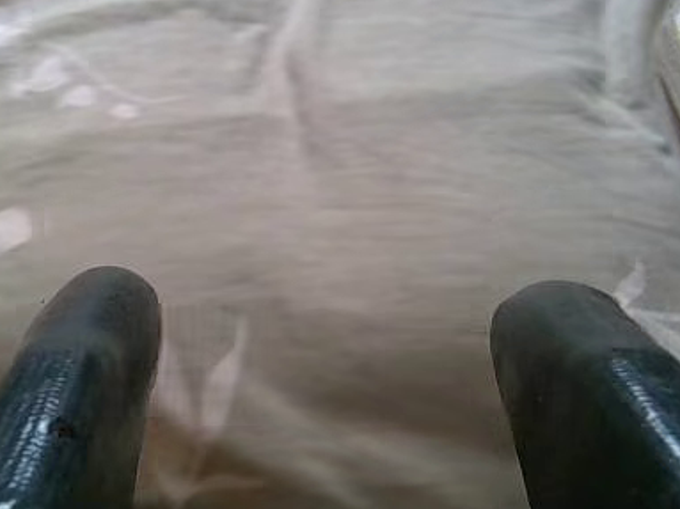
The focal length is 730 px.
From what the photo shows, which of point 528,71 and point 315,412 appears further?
point 528,71

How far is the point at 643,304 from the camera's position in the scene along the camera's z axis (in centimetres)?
25.4

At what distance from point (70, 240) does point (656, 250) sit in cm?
21.0

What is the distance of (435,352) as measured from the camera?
24.6 cm

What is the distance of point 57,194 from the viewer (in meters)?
0.265

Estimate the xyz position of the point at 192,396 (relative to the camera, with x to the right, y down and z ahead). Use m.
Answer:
(-0.051, 0.048, 0.240)

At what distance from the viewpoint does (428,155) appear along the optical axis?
0.279 m

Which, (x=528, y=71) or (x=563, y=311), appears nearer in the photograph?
(x=563, y=311)

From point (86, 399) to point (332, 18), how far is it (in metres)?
0.276

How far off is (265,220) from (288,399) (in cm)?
6.6

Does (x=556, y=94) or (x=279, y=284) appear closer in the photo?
(x=279, y=284)

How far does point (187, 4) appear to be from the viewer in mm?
316

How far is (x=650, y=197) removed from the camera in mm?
274

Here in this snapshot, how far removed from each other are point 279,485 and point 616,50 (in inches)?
8.76

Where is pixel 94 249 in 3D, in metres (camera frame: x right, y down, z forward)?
(-0.090, -0.002, 0.255)

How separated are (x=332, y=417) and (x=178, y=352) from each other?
5.7 centimetres

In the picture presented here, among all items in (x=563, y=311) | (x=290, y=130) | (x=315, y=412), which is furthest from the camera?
(x=290, y=130)

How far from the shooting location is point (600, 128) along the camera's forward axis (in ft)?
0.946

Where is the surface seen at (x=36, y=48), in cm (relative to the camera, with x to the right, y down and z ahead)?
(-13.1, -8.9, 29.9)

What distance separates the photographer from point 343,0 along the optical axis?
1.049ft

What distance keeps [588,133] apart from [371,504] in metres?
0.162

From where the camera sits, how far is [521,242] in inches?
10.30

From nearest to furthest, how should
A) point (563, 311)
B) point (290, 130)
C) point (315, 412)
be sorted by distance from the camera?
point (563, 311) < point (315, 412) < point (290, 130)
